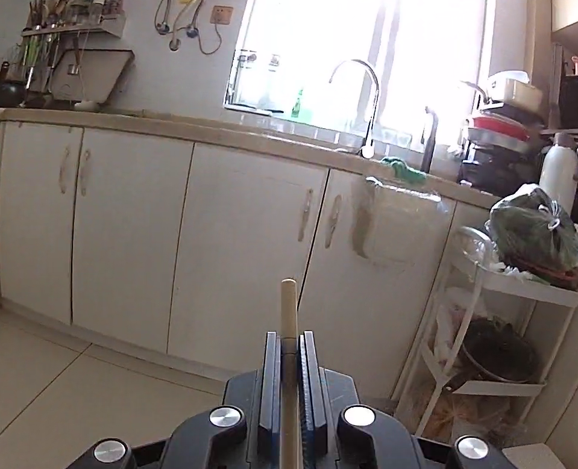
<question>pixel (90,351) vs pixel (12,406), which is further away</question>
<answer>pixel (90,351)</answer>
<question>pixel (565,106) vs pixel (349,74), which is further away</question>
<answer>pixel (349,74)</answer>
<question>pixel (190,300) vs pixel (376,46), which is further away</question>
<answer>pixel (376,46)</answer>
<question>Where along the depth axis is pixel (237,285), counting from the camera, in inches? Leave out the unit.</question>
<answer>41.0</answer>
<question>Give an estimate of the distance between pixel (90,351) and pixel (190,300). In inches, please. Leave out the unit.</question>
<answer>17.5</answer>
<question>Pixel (349,74) and pixel (237,285): distance, in inches? Leave out the unit.</question>
<answer>40.4</answer>
<question>If you measured straight from pixel (565,106) to pixel (12,406) with a ruler, what would you get, in inches? Leave out the unit.</question>
<answer>80.9</answer>
